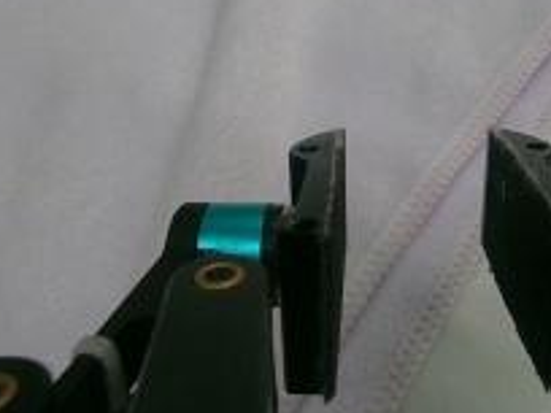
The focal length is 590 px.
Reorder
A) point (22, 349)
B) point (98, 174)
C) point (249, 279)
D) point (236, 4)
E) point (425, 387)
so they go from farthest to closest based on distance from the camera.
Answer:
1. point (236, 4)
2. point (98, 174)
3. point (22, 349)
4. point (425, 387)
5. point (249, 279)

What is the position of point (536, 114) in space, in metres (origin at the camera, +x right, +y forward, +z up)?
(0.071, 0.151, 0.025)

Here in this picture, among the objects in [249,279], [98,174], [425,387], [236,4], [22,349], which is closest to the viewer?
[249,279]

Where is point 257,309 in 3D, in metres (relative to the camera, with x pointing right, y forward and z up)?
(-0.002, 0.065, -0.011)

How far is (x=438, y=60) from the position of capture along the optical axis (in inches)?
6.63

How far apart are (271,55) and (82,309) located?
0.301ft

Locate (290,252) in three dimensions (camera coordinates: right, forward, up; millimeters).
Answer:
(2, 74, -6)

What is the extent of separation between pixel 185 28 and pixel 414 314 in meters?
0.127

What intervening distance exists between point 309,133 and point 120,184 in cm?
5.5

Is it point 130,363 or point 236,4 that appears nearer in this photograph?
point 130,363

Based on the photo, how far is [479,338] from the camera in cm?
12.5

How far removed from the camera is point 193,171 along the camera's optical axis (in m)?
0.168

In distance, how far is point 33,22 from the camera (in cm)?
22.2

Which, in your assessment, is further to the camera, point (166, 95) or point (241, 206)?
point (166, 95)

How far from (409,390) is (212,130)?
0.092 meters

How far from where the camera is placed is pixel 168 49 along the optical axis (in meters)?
0.197

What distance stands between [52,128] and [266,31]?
0.240ft

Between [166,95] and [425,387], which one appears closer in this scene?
[425,387]

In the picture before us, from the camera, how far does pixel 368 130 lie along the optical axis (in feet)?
0.529

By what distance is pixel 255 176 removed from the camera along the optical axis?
16.2 centimetres

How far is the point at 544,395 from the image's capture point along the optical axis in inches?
4.46

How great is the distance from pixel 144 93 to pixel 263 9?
0.049 m

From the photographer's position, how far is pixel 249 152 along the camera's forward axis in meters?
0.167
